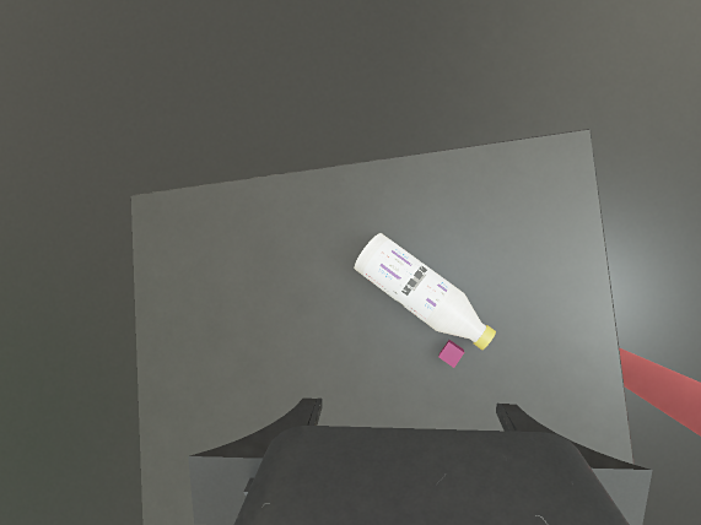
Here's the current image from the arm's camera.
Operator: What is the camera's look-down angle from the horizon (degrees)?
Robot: 74
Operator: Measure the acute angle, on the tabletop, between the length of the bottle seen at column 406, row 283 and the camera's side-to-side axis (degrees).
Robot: 37
